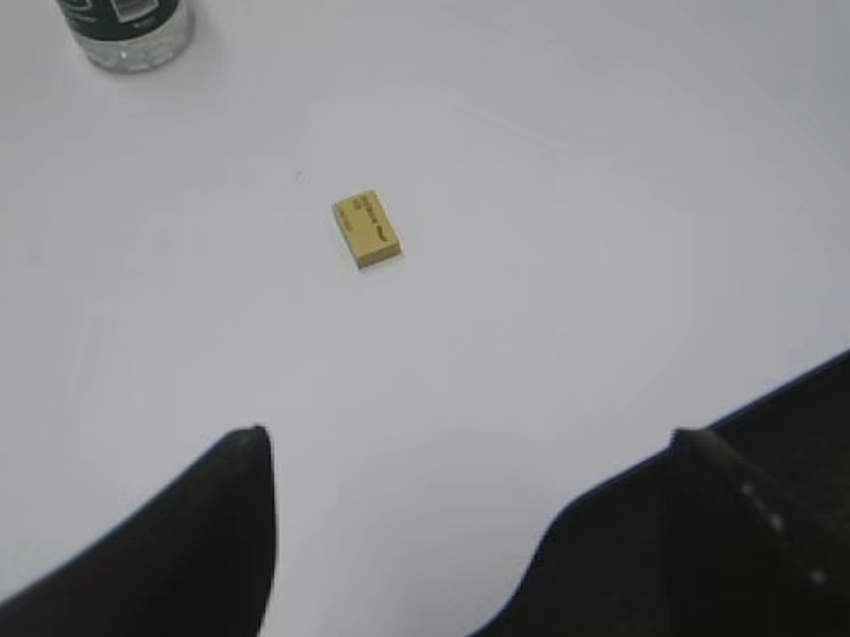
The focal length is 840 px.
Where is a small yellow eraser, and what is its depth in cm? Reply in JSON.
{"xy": [362, 216], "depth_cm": 38.6}
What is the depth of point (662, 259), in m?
0.392
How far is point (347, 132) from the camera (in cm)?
42.5
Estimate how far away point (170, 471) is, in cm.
33.8
